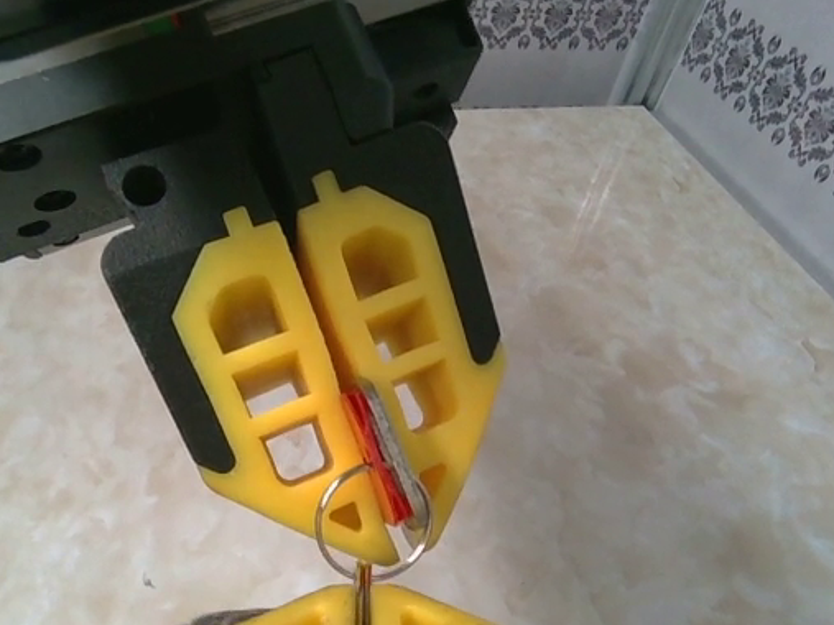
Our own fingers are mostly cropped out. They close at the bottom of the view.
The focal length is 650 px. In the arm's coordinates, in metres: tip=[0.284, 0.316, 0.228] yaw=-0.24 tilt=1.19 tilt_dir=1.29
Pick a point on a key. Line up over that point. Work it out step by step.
Key: at (366, 426)
Where the gripper would land: below the image
Offset right in the image ≈ -0.001 m
Offset up in the image ≈ 0.025 m
Image right, in the arm's axes = (cos(yaw), sin(yaw)) = (cos(-0.24), sin(-0.24)) = (0.971, -0.238)
Image up, in the arm's axes = (-sin(yaw), cos(yaw)) = (0.238, 0.971)
Move = offset right × image right + offset up × image up = -0.001 × (0.971, -0.238) + 0.025 × (0.238, 0.971) = (0.005, 0.025) m
Goal = tip + move = (0.284, 0.316) + (0.005, 0.025) = (0.289, 0.341) m
Distance to move = √(0.005² + 0.025²) = 0.025 m
Lined up before the move (within 0.02 m)? 0.025 ≥ 0.02, so no
